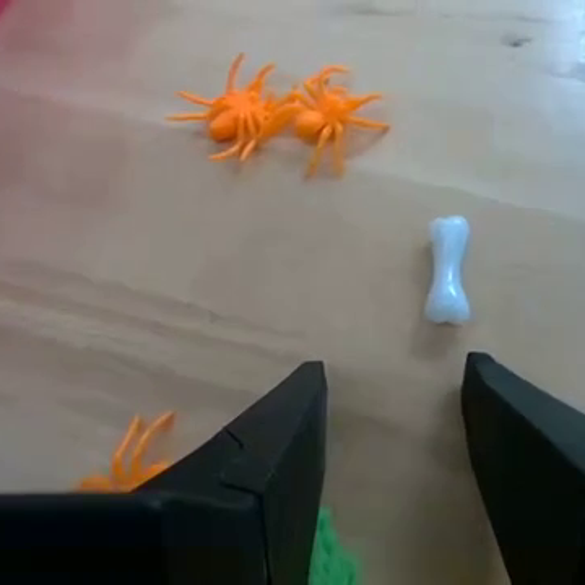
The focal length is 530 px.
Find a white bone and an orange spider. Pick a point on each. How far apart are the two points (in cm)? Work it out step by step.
White bone: at (449, 228), depth ≈ 11.5 cm
Orange spider: at (330, 106), depth ≈ 13.0 cm
Gap across the image ≈ 4.1 cm
Depth gap = 13.0 − 11.5 = 1.5 cm
Distance = √(gap across the image² + depth gap²) = √(4.1² + 1.5²) = 4.4 cm
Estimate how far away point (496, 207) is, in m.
0.119
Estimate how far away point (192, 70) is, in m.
0.138
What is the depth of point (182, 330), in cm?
11.1
